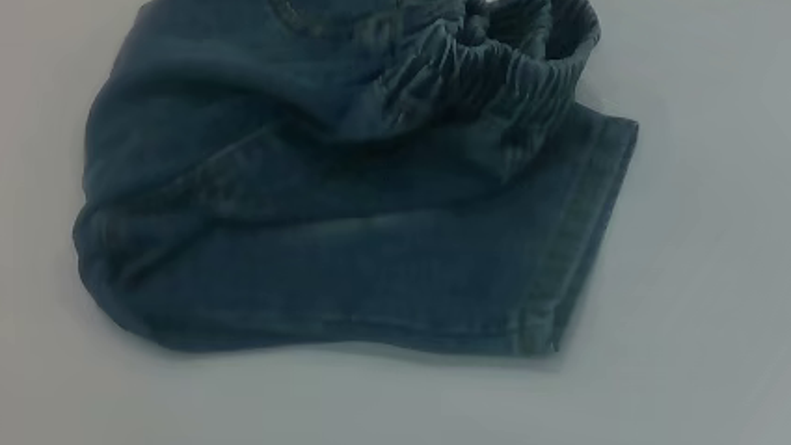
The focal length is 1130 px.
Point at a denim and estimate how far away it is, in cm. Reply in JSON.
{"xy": [345, 148], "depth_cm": 58.1}
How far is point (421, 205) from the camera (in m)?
0.59
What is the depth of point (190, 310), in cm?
54.2
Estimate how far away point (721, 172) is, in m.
0.63
